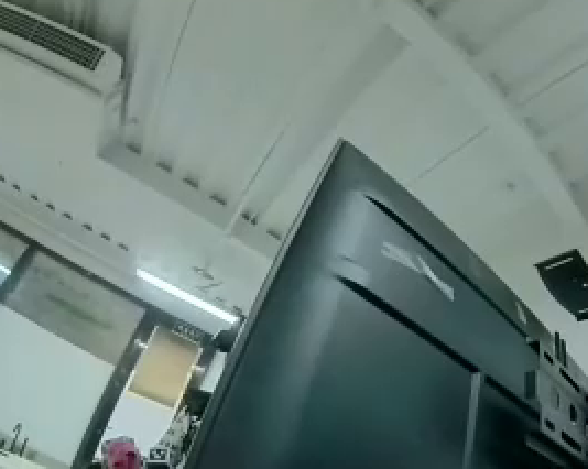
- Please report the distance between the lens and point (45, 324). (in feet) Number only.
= 10.7
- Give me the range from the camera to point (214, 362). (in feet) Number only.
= 11.8
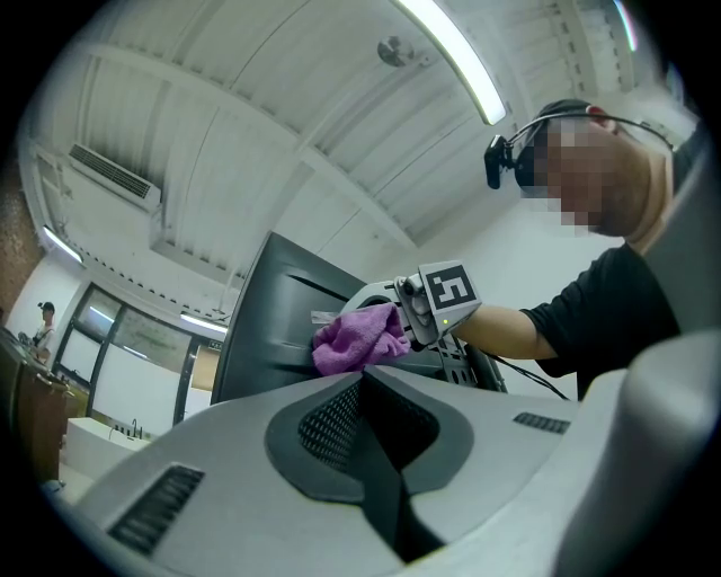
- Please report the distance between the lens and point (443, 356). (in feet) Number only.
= 1.0
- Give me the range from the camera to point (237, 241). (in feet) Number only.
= 5.0
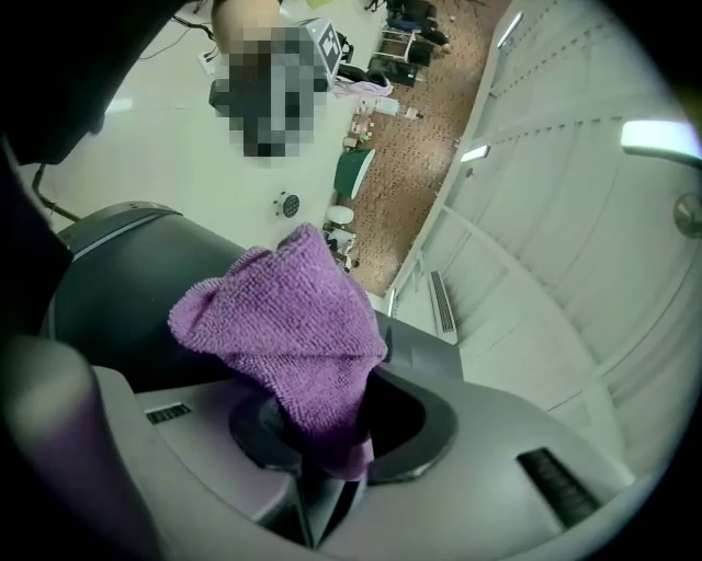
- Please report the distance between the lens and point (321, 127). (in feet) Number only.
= 6.5
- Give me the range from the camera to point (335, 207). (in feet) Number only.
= 12.6
